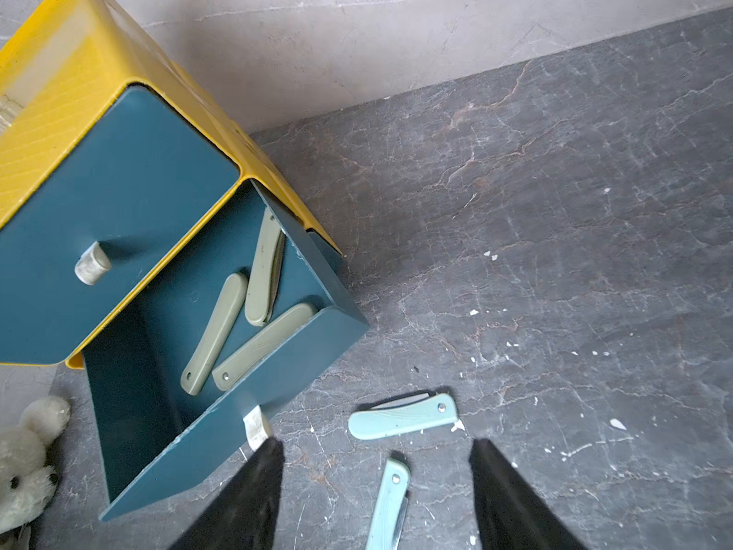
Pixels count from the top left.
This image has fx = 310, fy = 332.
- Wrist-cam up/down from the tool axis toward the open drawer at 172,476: down
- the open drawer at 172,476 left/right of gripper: left
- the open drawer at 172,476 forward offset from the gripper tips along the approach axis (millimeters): 57
